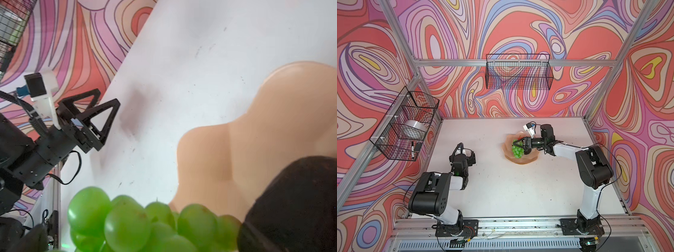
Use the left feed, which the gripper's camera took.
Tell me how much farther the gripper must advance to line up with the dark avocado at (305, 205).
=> 0.9in.
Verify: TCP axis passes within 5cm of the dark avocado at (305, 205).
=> No.
